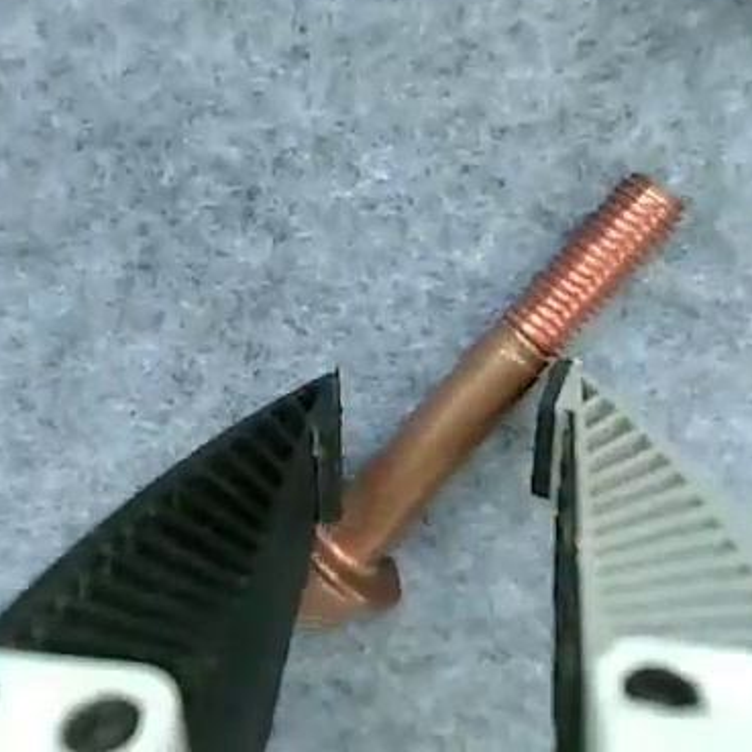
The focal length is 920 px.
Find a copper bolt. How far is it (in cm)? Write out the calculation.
Pixel: (353, 573)
Edge pixels: (310, 628), (642, 176)
Span in the image = √((642 − 310)² + (628 − 176)²) = 561 px
Real span ≈ 7.8 cm
Distance = focal length × real span / span in the image = 920 × 7.8 / 561 = 12.8 cm
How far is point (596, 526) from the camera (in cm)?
9.3
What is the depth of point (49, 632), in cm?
8.0
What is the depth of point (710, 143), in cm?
11.8
